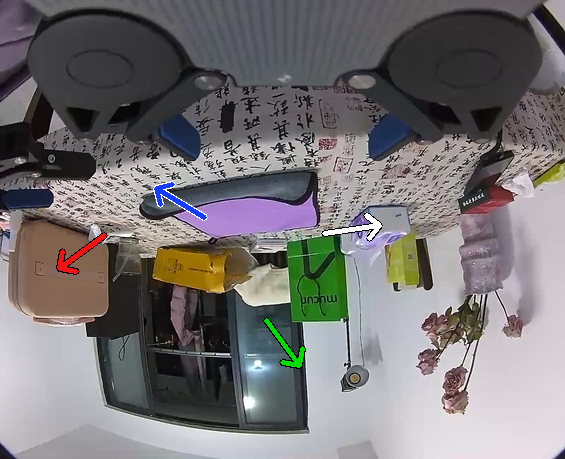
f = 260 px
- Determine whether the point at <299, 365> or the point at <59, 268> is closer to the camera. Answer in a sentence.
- Of the point at <59, 268> and the point at <299, 365>, the one nearer the lens is the point at <59, 268>.
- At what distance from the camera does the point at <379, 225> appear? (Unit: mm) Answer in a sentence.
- The range from the camera to the point at <379, 225> is 528 mm.
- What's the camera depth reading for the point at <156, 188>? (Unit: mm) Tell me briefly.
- The depth of the point at <156, 188> is 381 mm.
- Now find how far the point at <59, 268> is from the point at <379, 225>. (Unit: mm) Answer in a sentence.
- The vector from the point at <379, 225> to the point at <59, 268> has a length of 757 mm.
